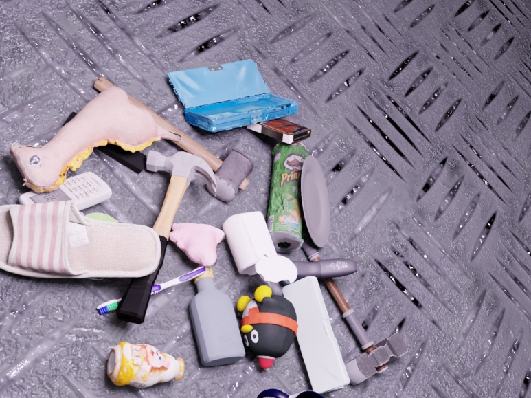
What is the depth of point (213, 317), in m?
1.011
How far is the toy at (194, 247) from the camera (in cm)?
107.3
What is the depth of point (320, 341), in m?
1.080
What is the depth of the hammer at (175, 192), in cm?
102.4
